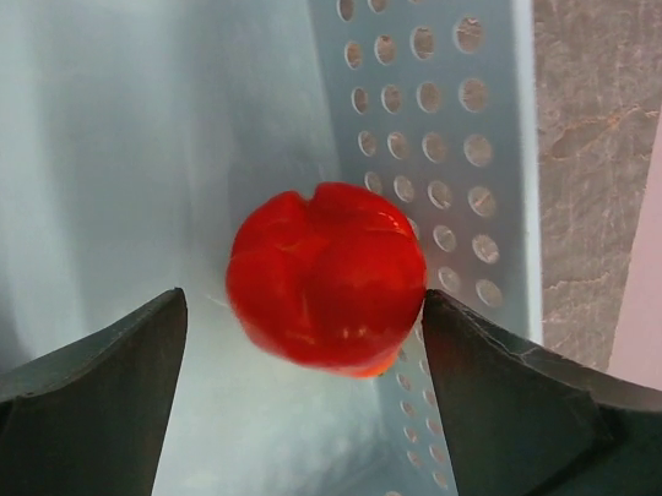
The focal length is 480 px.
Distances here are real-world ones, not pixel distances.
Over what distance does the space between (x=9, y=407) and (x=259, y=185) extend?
0.400ft

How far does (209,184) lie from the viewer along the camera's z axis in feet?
0.534

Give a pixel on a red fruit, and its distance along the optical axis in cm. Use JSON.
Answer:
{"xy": [326, 277], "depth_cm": 13.7}

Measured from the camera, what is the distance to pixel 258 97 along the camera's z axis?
0.165 meters

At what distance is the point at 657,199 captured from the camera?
0.340 meters

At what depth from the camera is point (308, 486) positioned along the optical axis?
22.2 centimetres

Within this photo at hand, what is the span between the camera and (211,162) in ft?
0.530

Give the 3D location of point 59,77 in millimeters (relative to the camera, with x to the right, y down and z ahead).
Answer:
(-78, -49, 132)

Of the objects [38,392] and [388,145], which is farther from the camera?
[388,145]

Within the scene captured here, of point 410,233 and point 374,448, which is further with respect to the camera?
point 374,448

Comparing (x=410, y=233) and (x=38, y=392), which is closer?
(x=38, y=392)

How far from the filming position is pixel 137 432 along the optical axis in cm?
10.5

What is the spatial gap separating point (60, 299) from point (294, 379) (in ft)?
0.321

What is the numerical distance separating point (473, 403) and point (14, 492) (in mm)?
85

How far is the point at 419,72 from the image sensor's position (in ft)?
0.454

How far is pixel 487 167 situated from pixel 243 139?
3.23 inches

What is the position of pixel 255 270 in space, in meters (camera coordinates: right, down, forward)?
(-0.023, 0.007, 0.143)

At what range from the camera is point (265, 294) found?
0.140 metres
